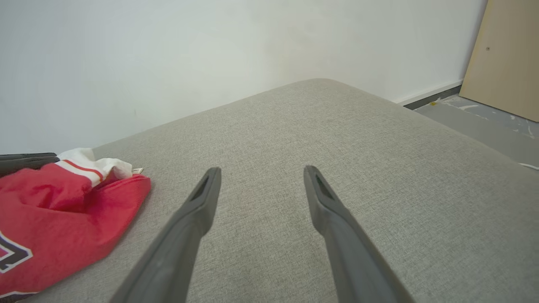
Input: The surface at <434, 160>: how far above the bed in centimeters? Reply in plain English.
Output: Its height is 0.0 centimetres.
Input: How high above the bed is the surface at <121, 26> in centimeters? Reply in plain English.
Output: It's 15.9 centimetres up.
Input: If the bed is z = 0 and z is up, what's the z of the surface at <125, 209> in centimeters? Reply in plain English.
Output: It's 1.5 centimetres up.
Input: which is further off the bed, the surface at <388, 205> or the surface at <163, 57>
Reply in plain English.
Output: It's the surface at <163, 57>.
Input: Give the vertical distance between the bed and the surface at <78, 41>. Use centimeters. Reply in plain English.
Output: It's 15.6 centimetres up.
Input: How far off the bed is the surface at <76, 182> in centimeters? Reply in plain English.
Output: Its height is 5.4 centimetres.
